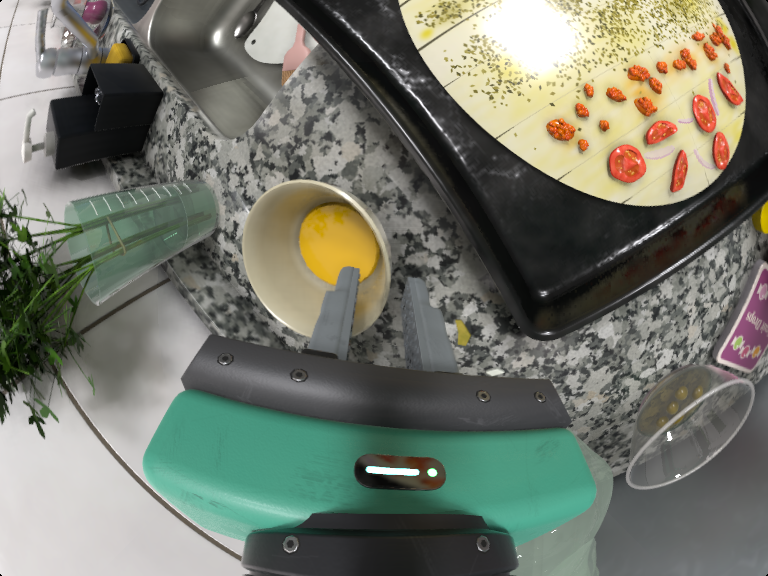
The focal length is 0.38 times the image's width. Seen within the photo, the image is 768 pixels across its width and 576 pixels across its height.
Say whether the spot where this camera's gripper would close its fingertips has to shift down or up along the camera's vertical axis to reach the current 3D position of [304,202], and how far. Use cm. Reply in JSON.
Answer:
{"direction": "up", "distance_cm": 5.9}

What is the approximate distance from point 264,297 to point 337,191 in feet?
0.32

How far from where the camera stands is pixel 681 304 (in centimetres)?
15.0

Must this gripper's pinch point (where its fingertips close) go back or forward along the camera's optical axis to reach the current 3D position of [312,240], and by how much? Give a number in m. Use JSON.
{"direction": "forward", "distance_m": 0.044}

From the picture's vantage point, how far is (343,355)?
9.7 cm

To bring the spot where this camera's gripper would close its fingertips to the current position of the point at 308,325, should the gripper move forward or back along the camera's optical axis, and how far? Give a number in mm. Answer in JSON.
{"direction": "forward", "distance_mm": 33}

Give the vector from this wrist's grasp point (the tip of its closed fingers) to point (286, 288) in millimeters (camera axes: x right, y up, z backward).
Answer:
(-71, -1, -43)

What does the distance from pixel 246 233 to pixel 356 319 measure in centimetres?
9.3

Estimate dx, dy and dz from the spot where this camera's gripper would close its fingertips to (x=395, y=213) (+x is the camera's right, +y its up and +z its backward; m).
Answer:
(0.010, 0.052, -0.034)

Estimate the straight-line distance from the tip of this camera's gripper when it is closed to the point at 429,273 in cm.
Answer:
5.9

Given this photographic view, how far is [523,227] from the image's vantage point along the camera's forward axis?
17.4 cm

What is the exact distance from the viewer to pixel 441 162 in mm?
154

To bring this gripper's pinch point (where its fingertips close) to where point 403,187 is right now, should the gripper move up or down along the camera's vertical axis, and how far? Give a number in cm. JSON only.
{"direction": "up", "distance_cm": 6.8}

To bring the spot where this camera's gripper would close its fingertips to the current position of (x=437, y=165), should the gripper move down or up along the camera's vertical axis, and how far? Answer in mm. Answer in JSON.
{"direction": "up", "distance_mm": 68}

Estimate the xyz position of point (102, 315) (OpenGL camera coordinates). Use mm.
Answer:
(-245, -24, -165)

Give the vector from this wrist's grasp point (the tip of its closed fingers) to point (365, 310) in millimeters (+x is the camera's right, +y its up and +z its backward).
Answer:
(-10, -15, -25)

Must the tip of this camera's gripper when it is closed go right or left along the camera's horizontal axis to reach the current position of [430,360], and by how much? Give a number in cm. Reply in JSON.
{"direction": "right", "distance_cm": 1.9}

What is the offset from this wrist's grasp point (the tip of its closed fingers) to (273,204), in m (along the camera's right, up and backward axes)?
(-0.069, 0.053, -0.007)

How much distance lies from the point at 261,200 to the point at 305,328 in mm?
91

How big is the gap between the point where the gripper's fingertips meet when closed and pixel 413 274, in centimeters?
5.6
